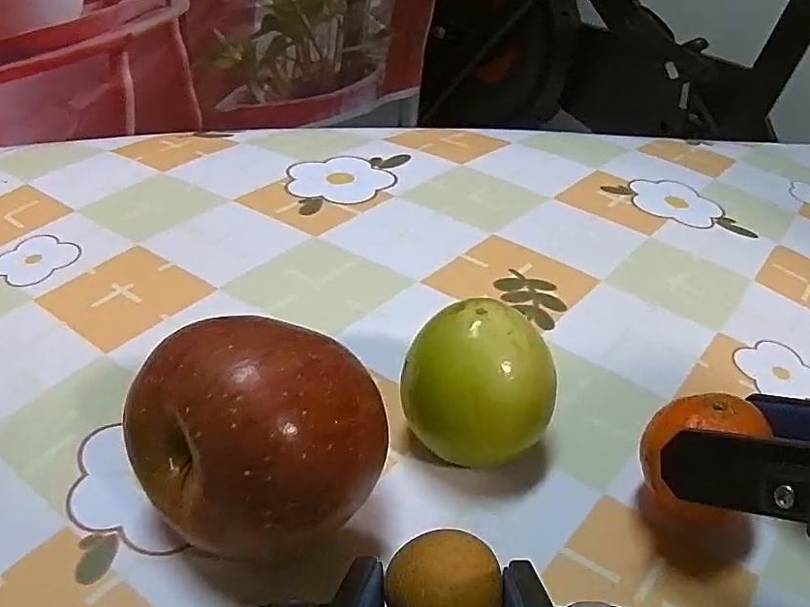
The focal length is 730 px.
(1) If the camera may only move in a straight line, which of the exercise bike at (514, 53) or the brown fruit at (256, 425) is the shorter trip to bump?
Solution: the brown fruit
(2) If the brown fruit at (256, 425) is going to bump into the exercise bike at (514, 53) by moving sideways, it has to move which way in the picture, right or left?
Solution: right
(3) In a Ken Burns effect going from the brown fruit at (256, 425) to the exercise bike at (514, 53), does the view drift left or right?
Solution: right
